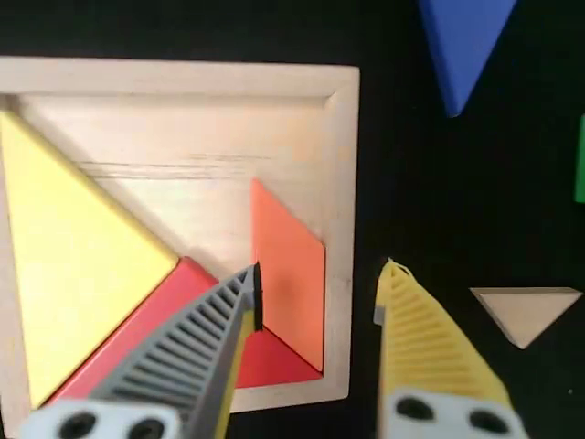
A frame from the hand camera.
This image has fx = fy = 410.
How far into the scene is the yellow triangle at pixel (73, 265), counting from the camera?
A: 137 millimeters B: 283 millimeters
A
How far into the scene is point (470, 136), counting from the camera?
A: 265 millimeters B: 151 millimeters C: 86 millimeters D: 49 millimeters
B
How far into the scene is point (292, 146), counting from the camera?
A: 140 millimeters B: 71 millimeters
A
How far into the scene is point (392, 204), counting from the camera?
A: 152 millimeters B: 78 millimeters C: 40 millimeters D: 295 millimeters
A
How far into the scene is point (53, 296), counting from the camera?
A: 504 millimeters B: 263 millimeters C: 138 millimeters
C
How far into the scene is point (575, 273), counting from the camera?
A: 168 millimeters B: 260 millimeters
A
